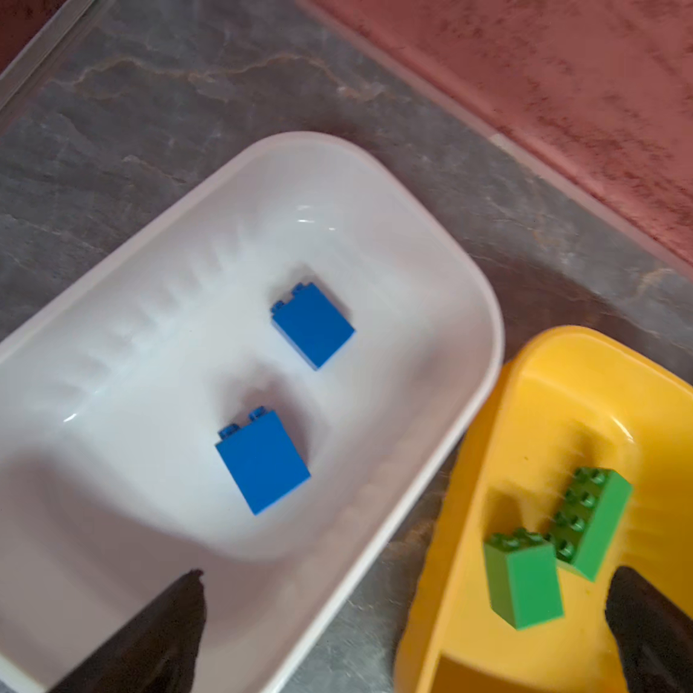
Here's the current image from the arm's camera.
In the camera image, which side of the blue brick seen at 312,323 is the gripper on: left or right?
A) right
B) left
A
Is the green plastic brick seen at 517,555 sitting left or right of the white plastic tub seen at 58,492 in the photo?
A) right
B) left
A
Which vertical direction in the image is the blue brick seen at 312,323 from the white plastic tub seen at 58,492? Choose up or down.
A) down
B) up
B
